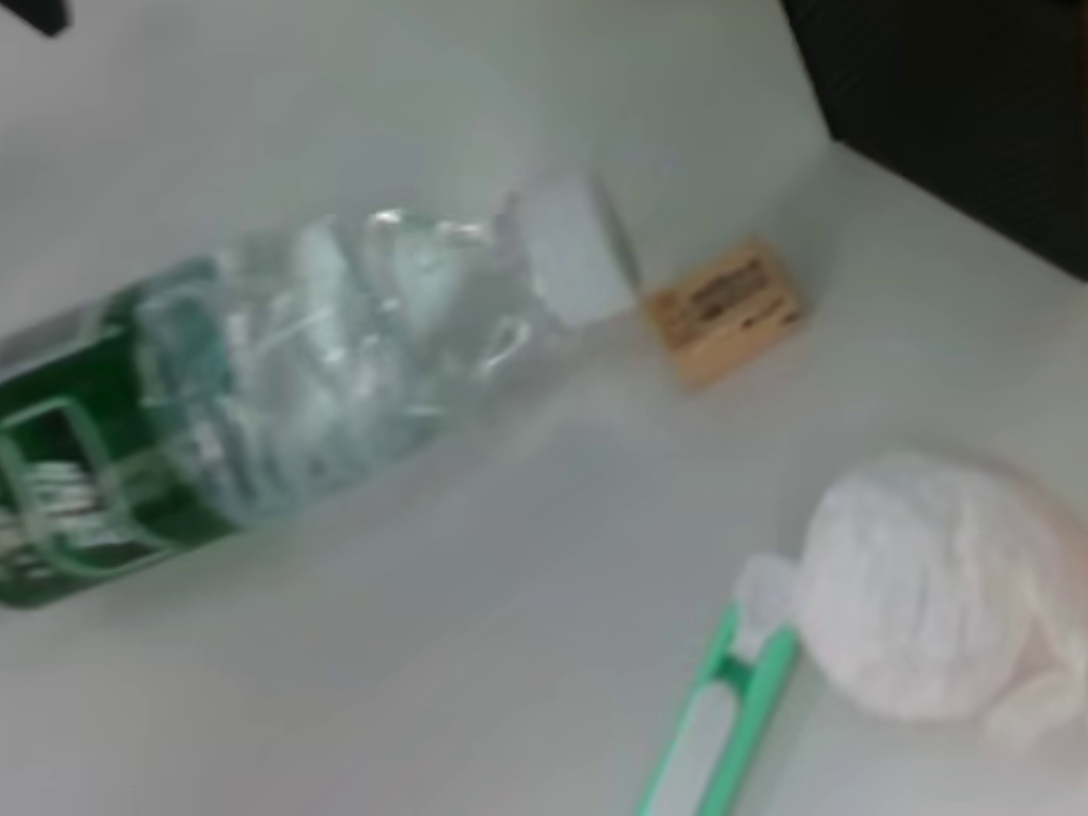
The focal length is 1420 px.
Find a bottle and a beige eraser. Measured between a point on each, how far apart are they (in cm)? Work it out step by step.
Bottle: pixel (184, 410), depth ≈ 29.7 cm
Beige eraser: pixel (731, 309), depth ≈ 32.1 cm
Difference in the image plane ≈ 11.6 cm
Depth difference = 32.1 - 29.7 = 2.4 cm
Distance = sqrt(difference in the image plane^2 + depth difference^2) = sqrt(11.6^2 + 2.4^2) = 11.8 cm
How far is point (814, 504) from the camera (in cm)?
30.8
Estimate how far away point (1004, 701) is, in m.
0.280
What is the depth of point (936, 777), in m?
0.278
